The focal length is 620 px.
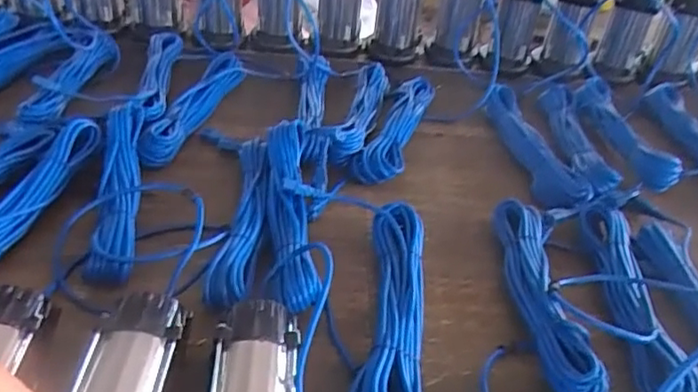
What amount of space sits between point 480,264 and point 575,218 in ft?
0.560

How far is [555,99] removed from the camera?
121.3 cm

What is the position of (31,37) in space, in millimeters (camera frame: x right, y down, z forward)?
(-638, -319, 1253)

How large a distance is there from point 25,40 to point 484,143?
0.938 metres

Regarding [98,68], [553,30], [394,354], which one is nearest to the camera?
[394,354]

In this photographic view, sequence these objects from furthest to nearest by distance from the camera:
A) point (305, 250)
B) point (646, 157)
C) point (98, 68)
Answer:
point (98, 68) > point (646, 157) > point (305, 250)

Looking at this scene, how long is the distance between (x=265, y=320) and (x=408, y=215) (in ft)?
0.947

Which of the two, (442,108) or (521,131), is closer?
(521,131)

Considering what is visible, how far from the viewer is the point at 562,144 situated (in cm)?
111.9

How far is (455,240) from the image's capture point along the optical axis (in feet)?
3.017

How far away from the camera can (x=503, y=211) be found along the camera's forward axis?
3.044 ft

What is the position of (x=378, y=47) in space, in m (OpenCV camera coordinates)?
(0.063, -0.315, 1.322)

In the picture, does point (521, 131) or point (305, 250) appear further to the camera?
point (521, 131)

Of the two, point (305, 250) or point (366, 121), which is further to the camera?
point (366, 121)

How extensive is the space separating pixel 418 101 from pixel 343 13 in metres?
0.298

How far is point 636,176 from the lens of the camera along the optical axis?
3.381ft

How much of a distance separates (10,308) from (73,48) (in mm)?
699

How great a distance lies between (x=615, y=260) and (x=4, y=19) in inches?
47.82

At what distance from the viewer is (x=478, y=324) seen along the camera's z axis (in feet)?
2.608

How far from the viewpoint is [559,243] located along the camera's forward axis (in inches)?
36.76

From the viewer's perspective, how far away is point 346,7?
4.242ft

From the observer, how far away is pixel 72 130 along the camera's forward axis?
0.963 metres

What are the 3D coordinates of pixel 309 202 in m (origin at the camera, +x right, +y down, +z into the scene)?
(-0.058, 0.010, 0.913)
